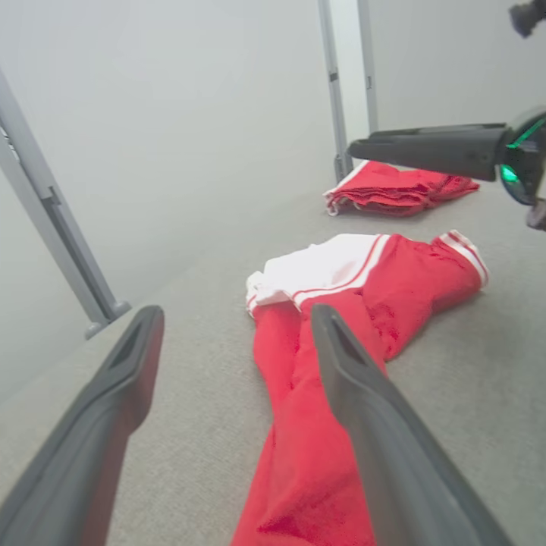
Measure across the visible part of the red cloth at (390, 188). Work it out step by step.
Physical size ≈ 19.0 cm
Edge pixels: (335, 187), (475, 190)
Apparent size = √((475 - 335)² + (190 - 187)²) = 140 px
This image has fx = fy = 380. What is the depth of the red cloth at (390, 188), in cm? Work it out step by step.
Distance from the camera = focal length · physical size / apparent size = 380 · 19.0 / 140 = 51.6 cm
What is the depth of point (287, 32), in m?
1.015
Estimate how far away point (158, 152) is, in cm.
79.5
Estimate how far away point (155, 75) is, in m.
0.758
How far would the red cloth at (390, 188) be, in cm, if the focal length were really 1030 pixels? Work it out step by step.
Distance from the camera = focal length · physical size / apparent size = 1030 · 19.0 / 140 = 139.8 cm
